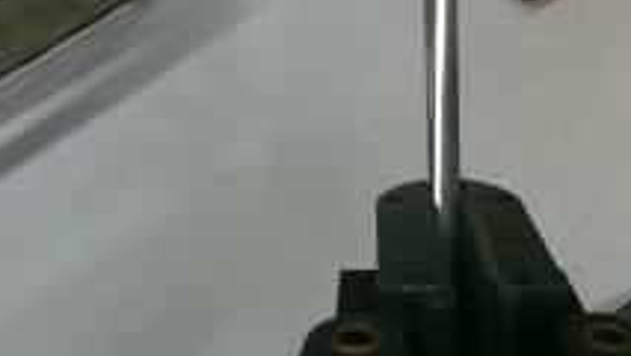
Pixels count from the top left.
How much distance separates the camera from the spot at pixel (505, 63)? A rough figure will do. 196 millimetres
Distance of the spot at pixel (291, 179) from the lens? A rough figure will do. 186 millimetres
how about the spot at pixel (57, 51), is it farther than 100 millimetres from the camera Yes
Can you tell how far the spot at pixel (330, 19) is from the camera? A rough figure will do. 202 millimetres
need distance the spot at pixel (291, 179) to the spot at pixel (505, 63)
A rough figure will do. 75 millimetres
